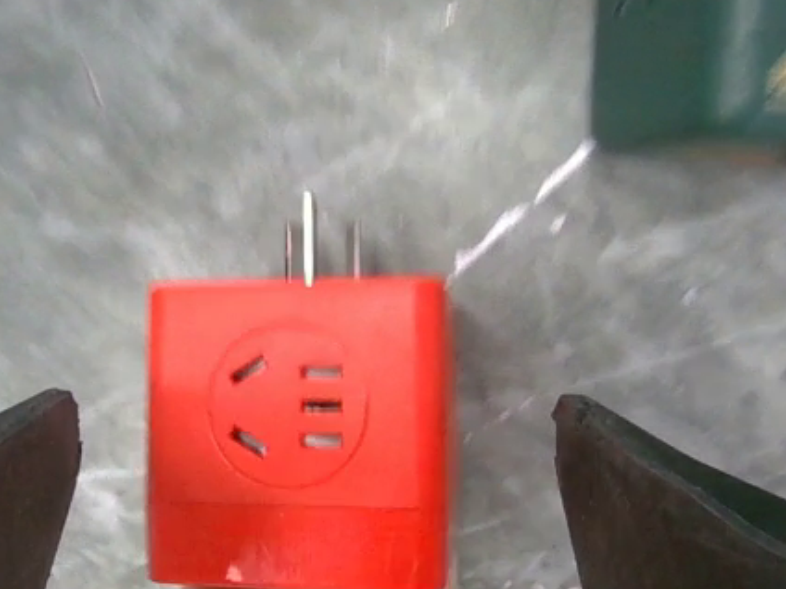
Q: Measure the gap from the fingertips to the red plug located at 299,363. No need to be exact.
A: Around 1 cm.
